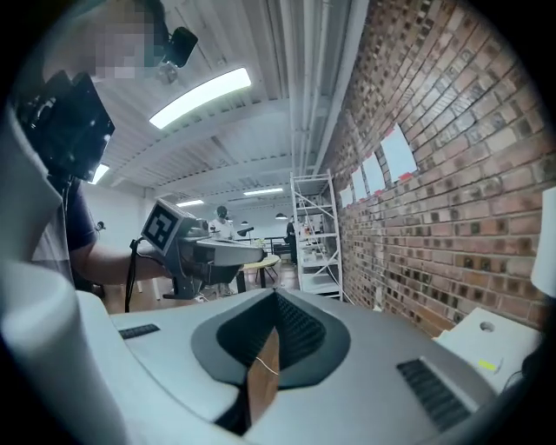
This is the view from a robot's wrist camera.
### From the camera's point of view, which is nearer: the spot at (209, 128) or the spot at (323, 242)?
the spot at (209, 128)

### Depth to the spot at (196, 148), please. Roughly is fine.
about 225 cm

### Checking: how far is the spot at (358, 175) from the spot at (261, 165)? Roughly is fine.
about 243 cm

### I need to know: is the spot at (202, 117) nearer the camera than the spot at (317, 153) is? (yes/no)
yes

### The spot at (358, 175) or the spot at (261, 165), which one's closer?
the spot at (358, 175)

